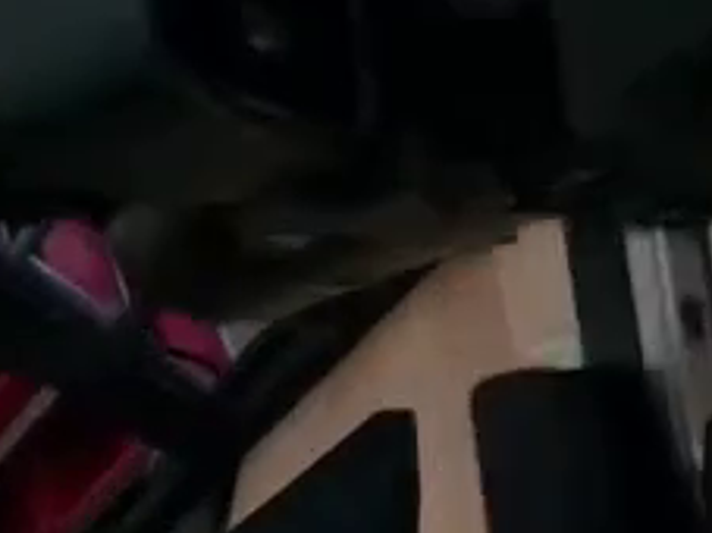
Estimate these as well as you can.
The 3D distance between the spot at (x=114, y=20) and the spot at (x=1, y=424) comes to 2420 millimetres.
Seen from the camera, the spot at (x=283, y=236) lies at a depth of 147 millimetres.
As the crow flies, the spot at (x=283, y=236) to the spot at (x=534, y=434) is 47 millimetres.
The camera's distance to the spot at (x=534, y=434) comes out to 122 millimetres.
